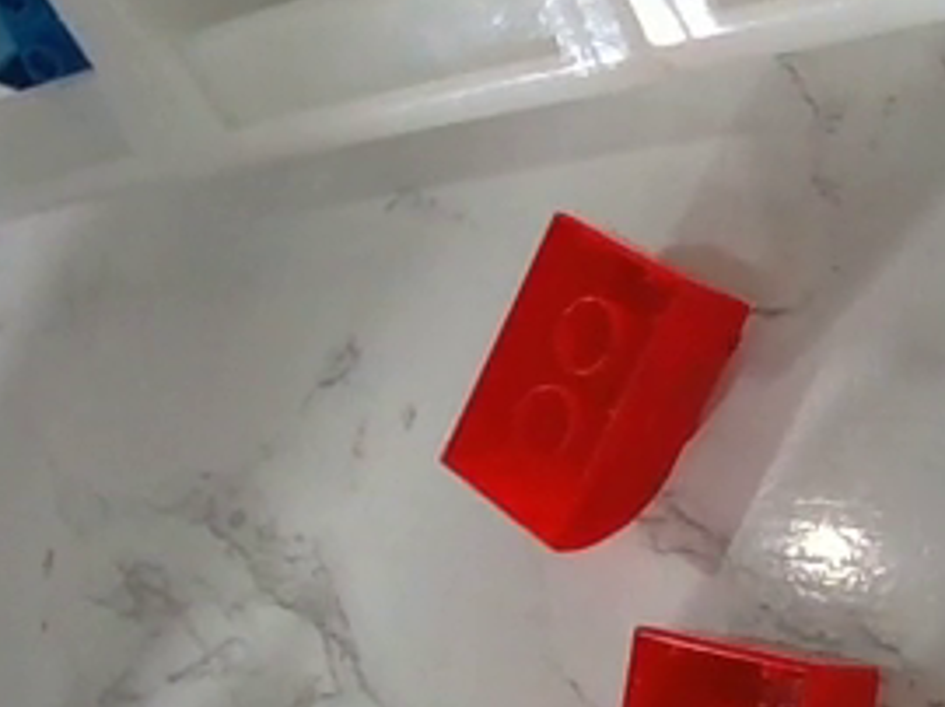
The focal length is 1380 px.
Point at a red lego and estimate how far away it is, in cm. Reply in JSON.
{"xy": [603, 372], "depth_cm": 22.1}
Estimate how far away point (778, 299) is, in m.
0.227
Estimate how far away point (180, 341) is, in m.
0.334
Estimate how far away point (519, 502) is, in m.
0.223
